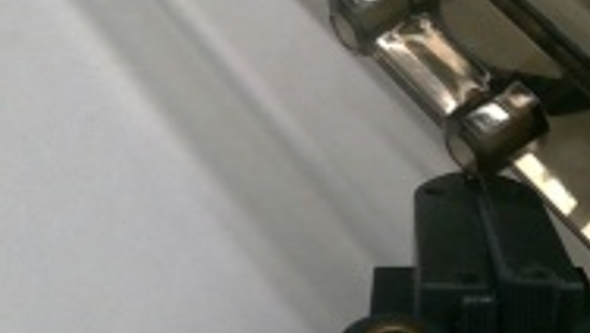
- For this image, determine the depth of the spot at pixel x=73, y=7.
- ~6.2in
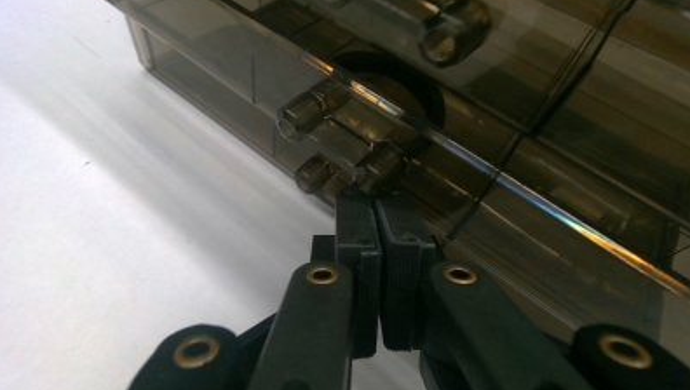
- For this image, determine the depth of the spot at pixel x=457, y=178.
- ~3.3in
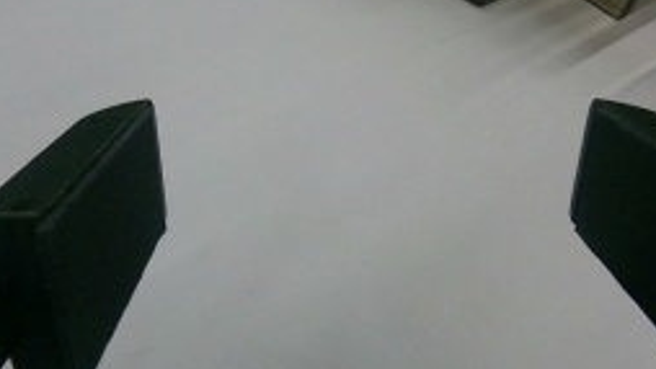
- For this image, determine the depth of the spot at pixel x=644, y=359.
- ~6.8in
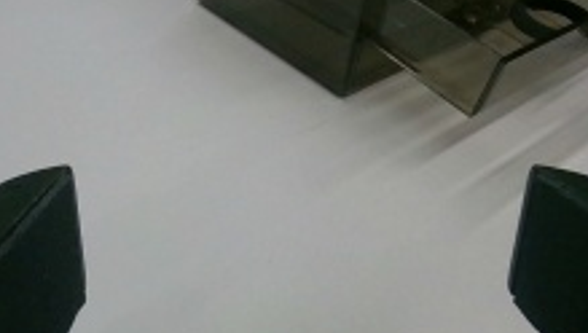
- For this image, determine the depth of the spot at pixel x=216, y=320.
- ~8.0in
